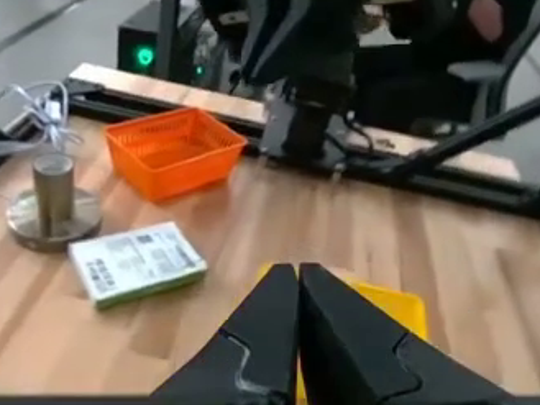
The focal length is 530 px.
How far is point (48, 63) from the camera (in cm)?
289.1
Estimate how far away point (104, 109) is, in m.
0.808
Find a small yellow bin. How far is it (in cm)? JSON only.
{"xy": [402, 304], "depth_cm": 51.5}
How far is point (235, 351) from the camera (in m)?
0.068
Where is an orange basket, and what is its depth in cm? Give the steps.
Pixel: (176, 148)
Edges: (115, 168), (242, 136)
Size in pixels = √((242 - 115)² + (168 - 136)²) = 131 px
Real size ≈ 17.3 cm
Depth = focal length × real size / size in pixels = 530 × 17.3 / 131 = 70.0 cm
